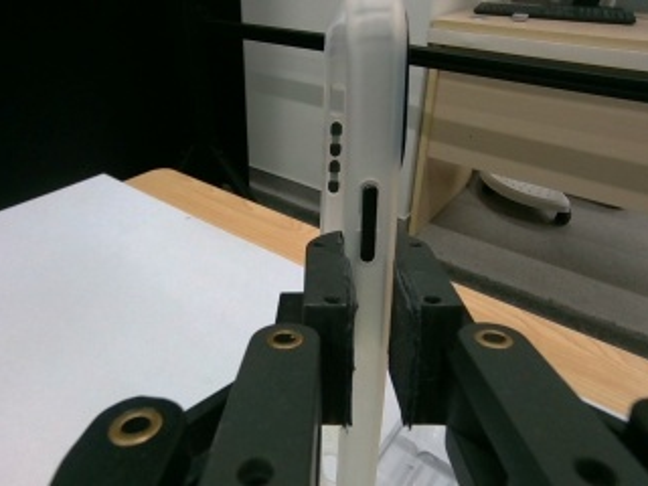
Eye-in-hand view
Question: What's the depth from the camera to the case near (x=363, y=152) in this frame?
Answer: About 2.6 inches.

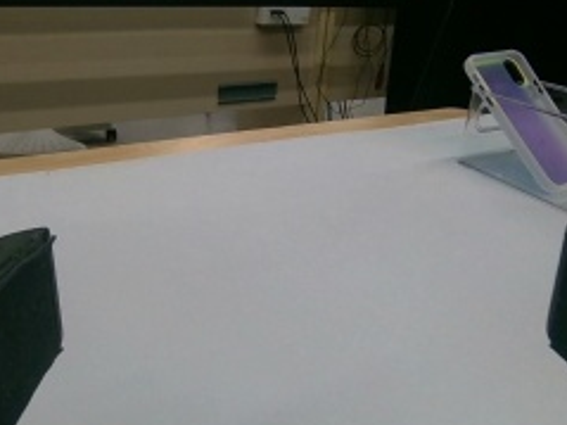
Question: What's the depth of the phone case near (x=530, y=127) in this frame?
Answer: About 18.4 inches.

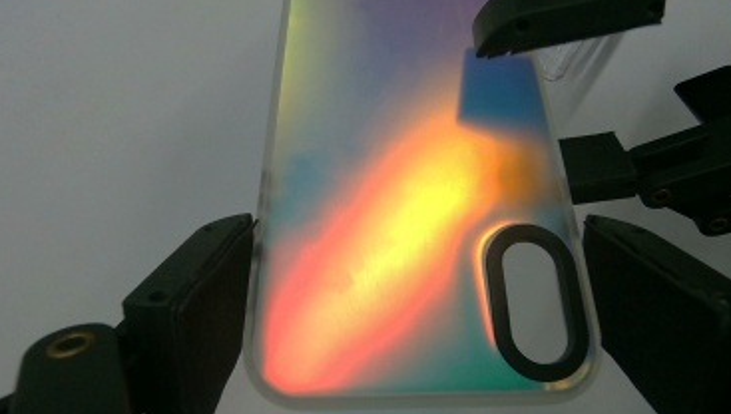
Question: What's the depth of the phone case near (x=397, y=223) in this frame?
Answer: About 3.8 inches.

